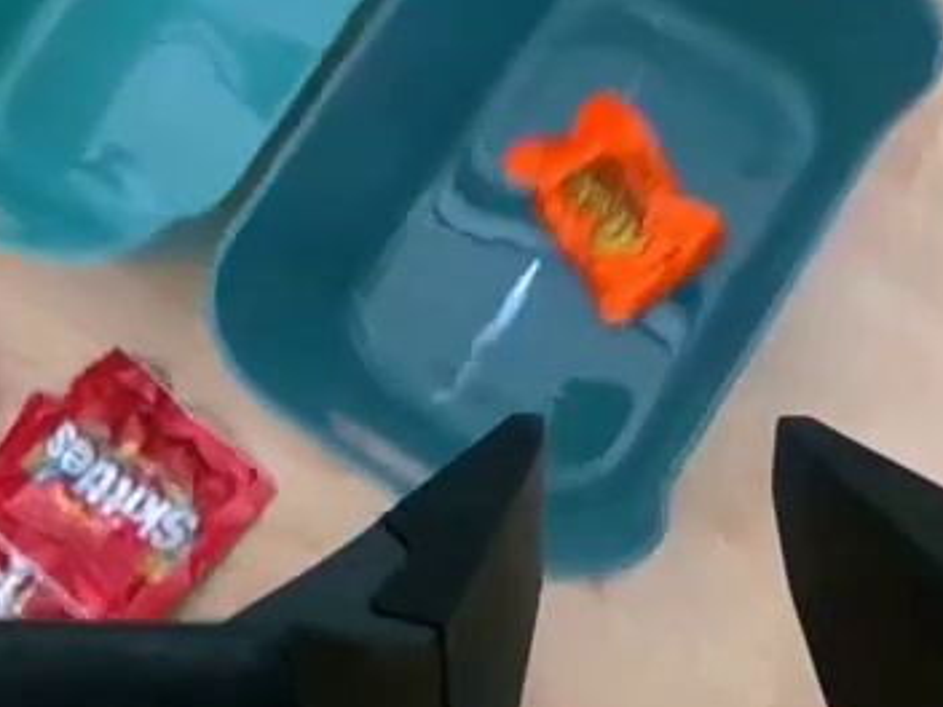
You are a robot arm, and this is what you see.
Passing an item from the spot of the crinkled red foil candy packet at <116, 496> to the spot of the orange wrapper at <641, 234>, which image direction does it move: right or left? Right
If you had to point to where the orange wrapper isn't, would you point right or left of centre? Left
If this picture were rotated 90 degrees counterclockwise, which of the orange wrapper or the crinkled red foil candy packet at <116, 496> would be further left? The orange wrapper
Which side of the frame, right or left, holds the crinkled red foil candy packet at <116, 496>? Left
